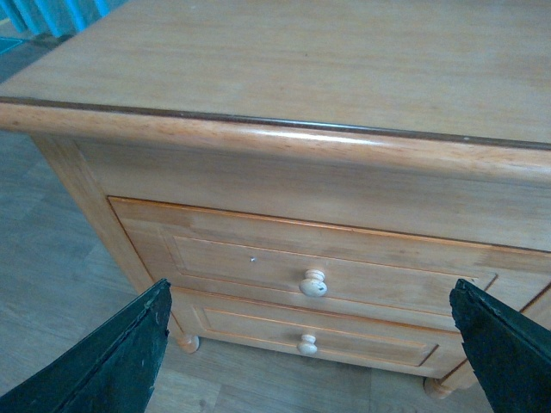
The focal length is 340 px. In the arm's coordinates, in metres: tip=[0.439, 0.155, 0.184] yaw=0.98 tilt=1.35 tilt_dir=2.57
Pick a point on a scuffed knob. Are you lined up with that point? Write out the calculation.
Scuffed knob: pixel (312, 286)
Where the gripper would land if lowered straight down: (302, 327)
Gap right in the picture: about 0.016 m
Gap up in the picture: about 0.118 m
Picture right, in the arm's axes = (cos(yaw), sin(yaw)) = (cos(0.98), sin(0.98)) = (0.557, 0.830)
Picture up, in the arm's axes = (-sin(yaw), cos(yaw)) = (-0.830, 0.557)
Move = gap right * picture right + gap up * picture up = 0.016 * (0.557, 0.830) + 0.118 * (-0.830, 0.557) = (-0.089, 0.079) m
New position = tip + move = (0.439, 0.155) + (-0.089, 0.079) = (0.350, 0.234) m
Length of the move = sqrt((-0.089)^2 + 0.079^2) = 0.119 m
Lined up (within 0.02 m)? 0.119 >= 0.02, so no
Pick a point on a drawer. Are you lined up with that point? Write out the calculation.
Drawer: pixel (383, 275)
Where the gripper would land if lowered straight down: (302, 327)
Gap right in the picture: about 0.078 m
Gap up in the picture: about 0.123 m
Picture right, in the arm's axes = (cos(yaw), sin(yaw)) = (cos(0.98), sin(0.98)) = (0.557, 0.830)
Picture up, in the arm's axes = (-sin(yaw), cos(yaw)) = (-0.830, 0.557)
Move = gap right * picture right + gap up * picture up = 0.078 * (0.557, 0.830) + 0.123 * (-0.830, 0.557) = (-0.059, 0.133) m
New position = tip + move = (0.439, 0.155) + (-0.059, 0.133) = (0.380, 0.288) m
Length of the move = sqrt((-0.059)^2 + 0.133^2) = 0.145 m
Lined up (within 0.02 m)? 0.145 >= 0.02, so no
